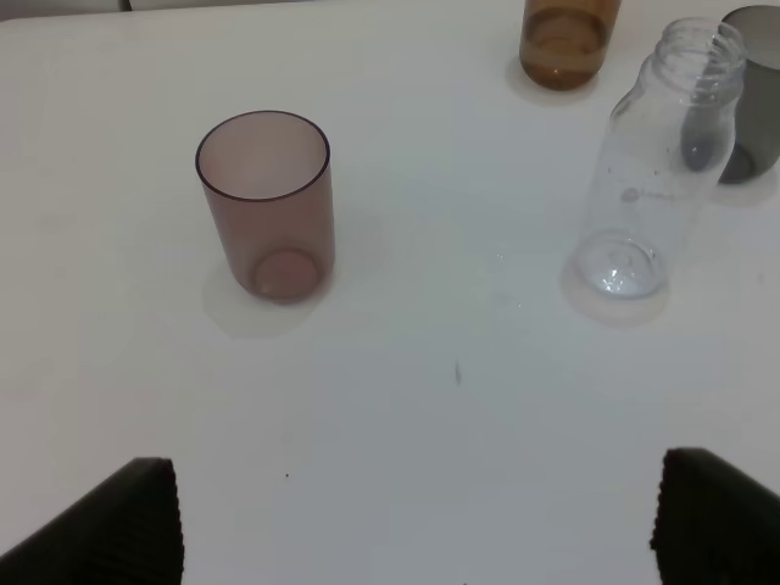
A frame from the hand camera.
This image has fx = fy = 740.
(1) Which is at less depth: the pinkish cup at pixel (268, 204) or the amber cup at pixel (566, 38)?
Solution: In this photo, of the pinkish cup at pixel (268, 204) and the amber cup at pixel (566, 38), the one closer to the camera is the pinkish cup.
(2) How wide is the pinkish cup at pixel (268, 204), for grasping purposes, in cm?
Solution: The real width of the pinkish cup at pixel (268, 204) is roughly 6.6 centimetres.
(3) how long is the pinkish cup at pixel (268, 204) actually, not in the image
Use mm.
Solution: The span of the pinkish cup at pixel (268, 204) along its longest direction is 114 millimetres.
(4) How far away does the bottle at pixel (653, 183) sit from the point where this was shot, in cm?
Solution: The distance from the camera to the bottle at pixel (653, 183) is 41.3 centimetres.
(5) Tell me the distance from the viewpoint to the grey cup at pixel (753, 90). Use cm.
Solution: From the viewpoint of this photo, the grey cup at pixel (753, 90) is 45.6 centimetres away.
